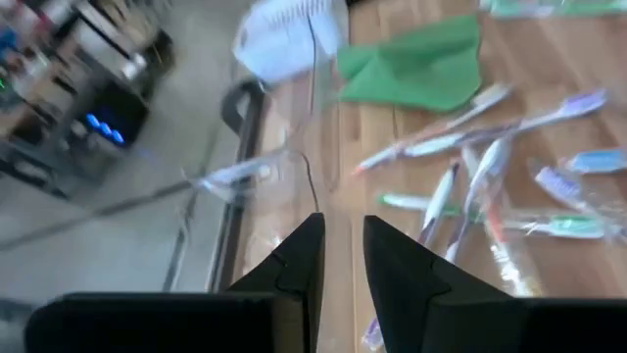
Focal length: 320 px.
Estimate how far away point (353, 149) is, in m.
0.42
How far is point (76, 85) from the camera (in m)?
3.26
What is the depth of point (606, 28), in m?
0.32
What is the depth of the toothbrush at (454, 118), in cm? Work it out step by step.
True span ≈ 19.2 cm
Endpoints: (359, 174), (509, 86)
Span in the image = sqrt((509 - 359)^2 + (174 - 86)^2) = 174 px
Depth = focal length * true span / span in the image = 320 * 19.2 / 174 = 35.3 cm
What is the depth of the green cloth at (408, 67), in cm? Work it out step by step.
True span ≈ 19.2 cm
Endpoints: (340, 73), (477, 61)
Span in the image = sqrt((477 - 340)^2 + (73 - 61)^2) = 138 px
Depth = focal length * true span / span in the image = 320 * 19.2 / 138 = 44.5 cm
